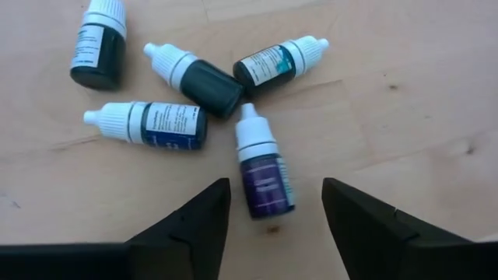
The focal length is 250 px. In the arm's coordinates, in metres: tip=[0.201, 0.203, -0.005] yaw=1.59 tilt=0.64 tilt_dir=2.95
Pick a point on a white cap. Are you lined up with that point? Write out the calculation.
White cap: pixel (256, 138)
Where the gripper would land if it went straight down: (274, 186)
Offset right in the picture ≈ -0.010 m
Offset up in the picture ≈ 0.018 m
Picture right, in the arm's axes = (cos(yaw), sin(yaw)) = (cos(1.59), sin(1.59)) = (-0.019, 1.000)
Picture up, in the arm's axes = (-sin(yaw), cos(yaw)) = (-1.000, -0.019)
Move = offset right × picture right + offset up × picture up = -0.010 × (-0.019, 1.000) + 0.018 × (-1.000, -0.019) = (-0.018, -0.010) m
New position = tip + move = (0.201, 0.203) + (-0.018, -0.010) = (0.183, 0.193) m
Distance to move = √((-0.018)² + (-0.010)²) = 0.021 m
Lined up (within 0.02 m)? 0.021 ≥ 0.02, so no
